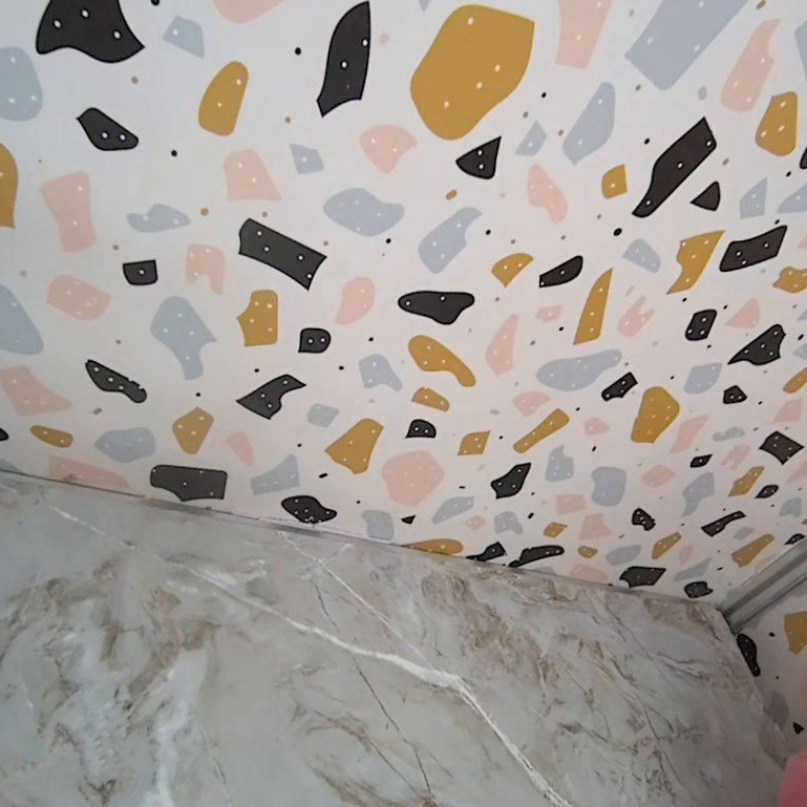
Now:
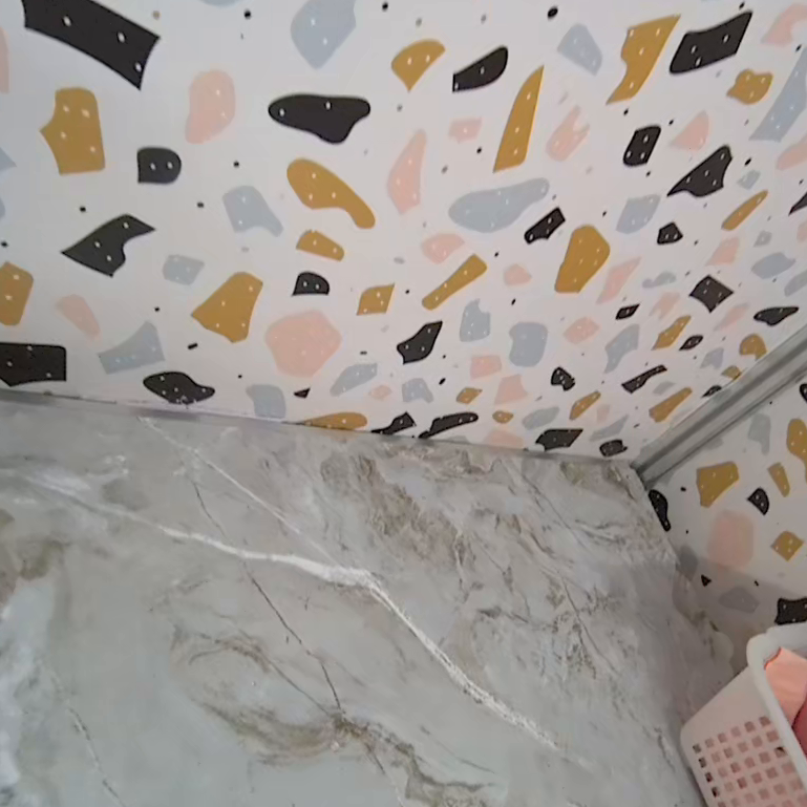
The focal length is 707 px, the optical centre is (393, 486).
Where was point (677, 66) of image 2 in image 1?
[726, 266]
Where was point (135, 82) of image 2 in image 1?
[306, 285]
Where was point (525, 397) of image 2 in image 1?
[607, 534]
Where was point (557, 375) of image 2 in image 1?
[637, 515]
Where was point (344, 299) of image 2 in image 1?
[448, 442]
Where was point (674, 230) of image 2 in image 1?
[738, 392]
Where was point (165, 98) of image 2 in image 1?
[325, 295]
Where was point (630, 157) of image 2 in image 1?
[691, 334]
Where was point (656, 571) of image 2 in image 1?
[741, 711]
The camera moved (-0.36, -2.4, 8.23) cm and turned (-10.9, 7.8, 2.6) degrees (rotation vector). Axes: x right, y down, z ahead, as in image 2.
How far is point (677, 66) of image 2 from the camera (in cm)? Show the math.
In image 1: (726, 266)
Lens distortion: small, but non-square pixels can throw off triangulation
Depth ≈ 39.7 cm
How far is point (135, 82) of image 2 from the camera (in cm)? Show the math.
In image 1: (306, 285)
Lens distortion: small, but non-square pixels can throw off triangulation
Depth ≈ 31.1 cm
